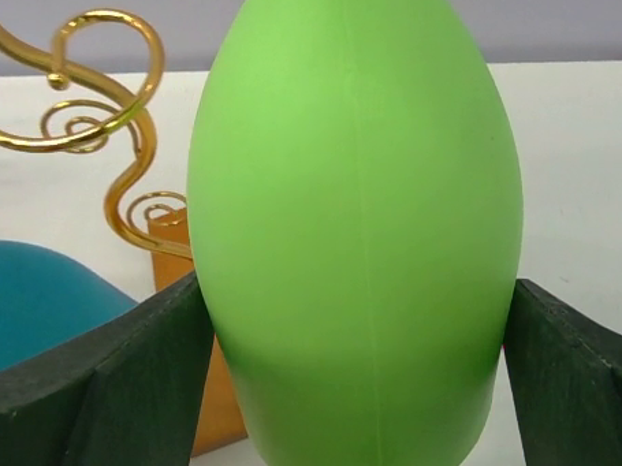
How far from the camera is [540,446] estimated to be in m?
0.113

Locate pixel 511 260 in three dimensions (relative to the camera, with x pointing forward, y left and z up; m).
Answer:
(0.119, -0.042, -0.006)

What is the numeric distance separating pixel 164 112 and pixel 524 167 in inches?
14.90

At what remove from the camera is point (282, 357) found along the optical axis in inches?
4.57

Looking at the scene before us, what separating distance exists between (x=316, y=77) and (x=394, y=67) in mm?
13

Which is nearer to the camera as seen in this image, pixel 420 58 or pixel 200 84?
pixel 420 58

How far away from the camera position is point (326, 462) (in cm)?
12.9

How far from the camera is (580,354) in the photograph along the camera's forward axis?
92 mm

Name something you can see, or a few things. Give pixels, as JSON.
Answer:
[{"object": "gold wire wine glass rack", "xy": [55, 67]}]

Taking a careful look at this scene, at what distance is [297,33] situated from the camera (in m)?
0.096

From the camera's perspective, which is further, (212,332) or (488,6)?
(488,6)

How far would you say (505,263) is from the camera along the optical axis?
11.6 cm

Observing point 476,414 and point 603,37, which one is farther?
point 603,37

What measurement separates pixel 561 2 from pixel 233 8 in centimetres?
32.2

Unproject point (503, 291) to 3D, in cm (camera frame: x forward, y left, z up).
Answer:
(12.0, -4.0, -1.2)

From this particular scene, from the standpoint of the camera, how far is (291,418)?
12.6 cm

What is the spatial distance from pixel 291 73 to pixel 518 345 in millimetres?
77

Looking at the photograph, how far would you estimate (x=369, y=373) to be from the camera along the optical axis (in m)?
0.112
